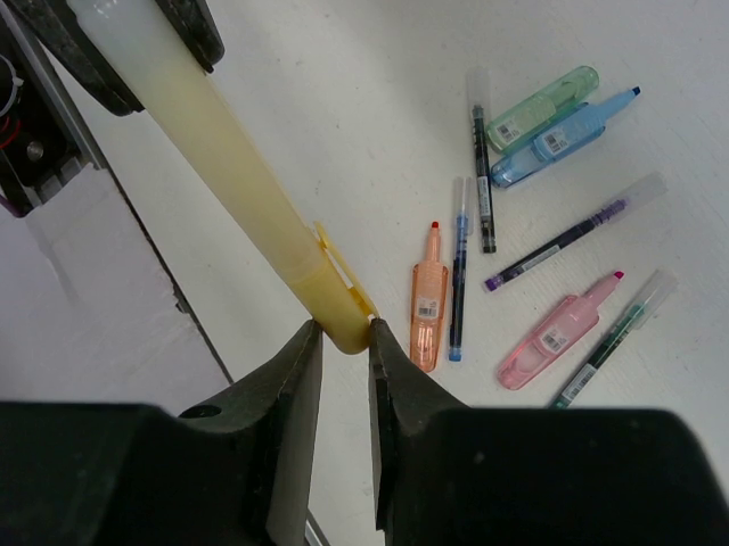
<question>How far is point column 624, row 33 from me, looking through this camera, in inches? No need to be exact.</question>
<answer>13 inches</answer>
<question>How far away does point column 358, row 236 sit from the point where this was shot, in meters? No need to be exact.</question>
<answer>0.37 meters</answer>
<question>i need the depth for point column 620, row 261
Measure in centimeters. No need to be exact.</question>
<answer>32 centimeters</answer>
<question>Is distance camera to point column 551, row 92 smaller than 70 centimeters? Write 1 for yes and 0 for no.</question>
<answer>1</answer>
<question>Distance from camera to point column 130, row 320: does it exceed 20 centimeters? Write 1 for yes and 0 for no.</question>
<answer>1</answer>
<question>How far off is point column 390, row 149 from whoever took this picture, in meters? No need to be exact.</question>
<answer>0.36 meters</answer>
